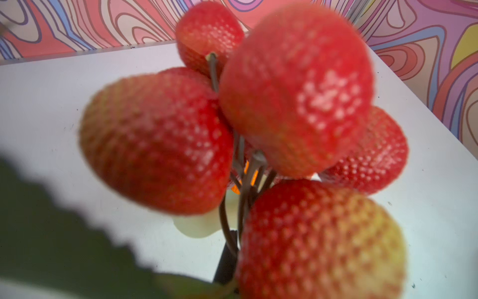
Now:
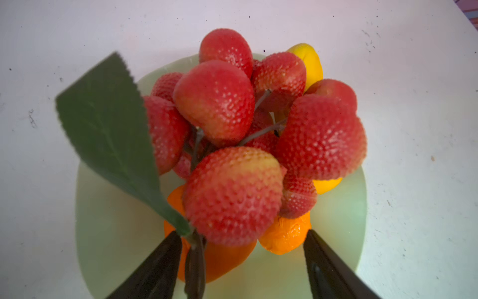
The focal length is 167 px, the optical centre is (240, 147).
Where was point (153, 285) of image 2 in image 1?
on the gripper
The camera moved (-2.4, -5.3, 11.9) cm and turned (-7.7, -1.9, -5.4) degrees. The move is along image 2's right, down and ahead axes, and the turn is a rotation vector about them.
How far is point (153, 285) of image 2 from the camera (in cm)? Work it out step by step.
Match in image 1: it moves with the camera, so can't triangulate
Estimated depth ~ 6.6 cm
